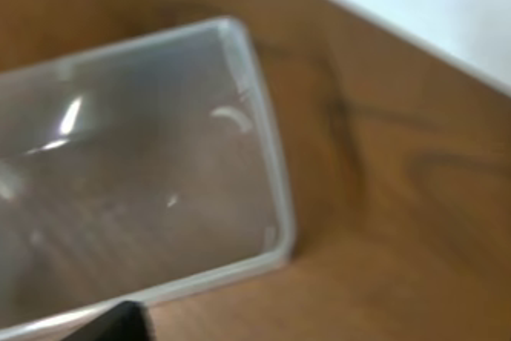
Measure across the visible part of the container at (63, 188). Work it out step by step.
Real span ≈ 19.3 cm
Opposite edges: (10, 72), (73, 319)
Span in pixels = sqrt((73 - 10)^2 + (319 - 72)^2) = 255 px
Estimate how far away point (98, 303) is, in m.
0.40
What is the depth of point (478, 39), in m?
0.41
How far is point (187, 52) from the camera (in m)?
0.38
